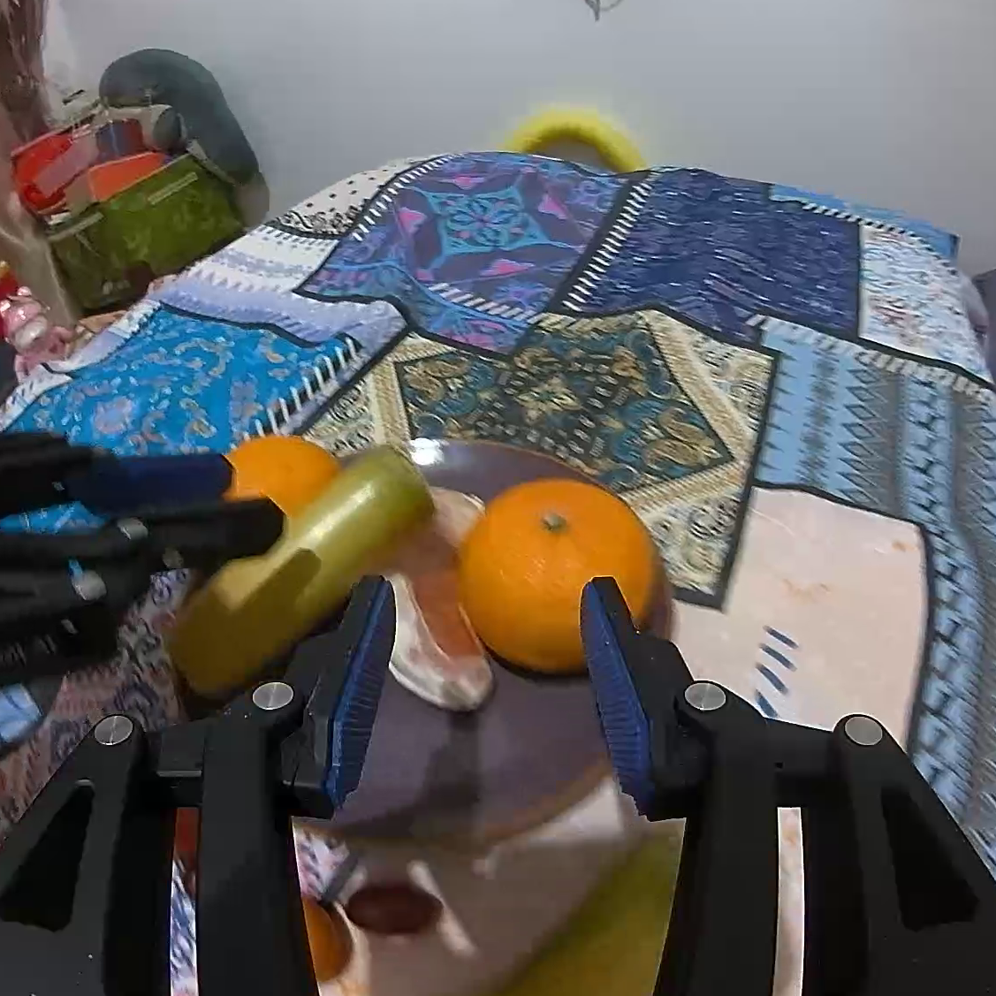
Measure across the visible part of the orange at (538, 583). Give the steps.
Physical span ≈ 6.7 cm
Edges: (465, 617), (650, 532)
Span in pixels = √((650 − 465)² + (617 − 532)²) = 204 px
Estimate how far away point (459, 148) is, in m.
1.144
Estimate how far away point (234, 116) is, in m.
1.206
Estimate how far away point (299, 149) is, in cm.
125.1
